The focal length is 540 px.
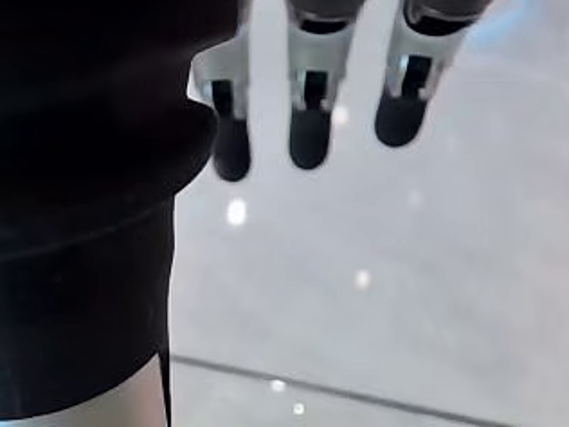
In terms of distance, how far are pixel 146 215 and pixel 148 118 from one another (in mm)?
14

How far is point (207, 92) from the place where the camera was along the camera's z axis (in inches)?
6.31

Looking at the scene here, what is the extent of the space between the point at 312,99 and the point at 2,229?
5.23 inches

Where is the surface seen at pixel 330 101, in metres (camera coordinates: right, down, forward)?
(0.015, -0.038, 0.184)

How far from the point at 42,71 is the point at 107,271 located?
0.105 ft

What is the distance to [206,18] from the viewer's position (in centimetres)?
7.0

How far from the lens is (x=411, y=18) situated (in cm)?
13.7

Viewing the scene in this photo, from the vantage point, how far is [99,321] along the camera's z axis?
0.081 m

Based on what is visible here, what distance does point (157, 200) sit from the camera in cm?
7.4

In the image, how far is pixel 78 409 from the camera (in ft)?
0.278

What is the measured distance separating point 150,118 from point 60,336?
0.035 m

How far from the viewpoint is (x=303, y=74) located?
0.563 ft

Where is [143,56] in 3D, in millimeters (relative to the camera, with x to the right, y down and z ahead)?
(-17, -19, 64)

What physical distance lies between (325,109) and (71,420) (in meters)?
0.132

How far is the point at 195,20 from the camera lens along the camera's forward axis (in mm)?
69

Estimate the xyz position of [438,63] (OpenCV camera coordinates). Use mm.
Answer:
(44, -43, 156)

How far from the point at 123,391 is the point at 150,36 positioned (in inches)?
2.28

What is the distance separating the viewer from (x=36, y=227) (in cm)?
6.4
